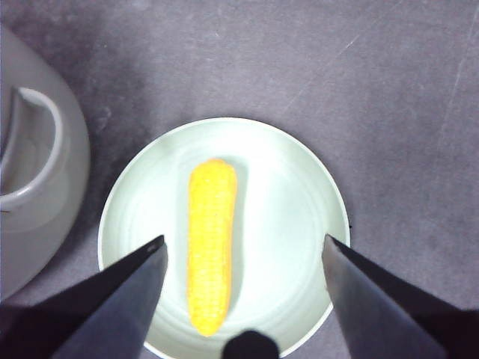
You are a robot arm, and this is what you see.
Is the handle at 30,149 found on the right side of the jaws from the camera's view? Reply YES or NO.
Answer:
NO
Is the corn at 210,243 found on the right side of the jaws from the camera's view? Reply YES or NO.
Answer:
NO
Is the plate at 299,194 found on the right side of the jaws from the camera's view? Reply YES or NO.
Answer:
YES
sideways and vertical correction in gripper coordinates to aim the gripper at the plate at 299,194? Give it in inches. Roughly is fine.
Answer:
2 right, 2 down
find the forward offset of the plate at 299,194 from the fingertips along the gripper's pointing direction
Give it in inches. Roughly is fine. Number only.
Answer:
6
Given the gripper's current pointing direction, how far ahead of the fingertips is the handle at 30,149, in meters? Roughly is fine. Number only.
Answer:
0.08
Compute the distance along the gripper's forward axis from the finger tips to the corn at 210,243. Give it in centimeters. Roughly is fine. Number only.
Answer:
10
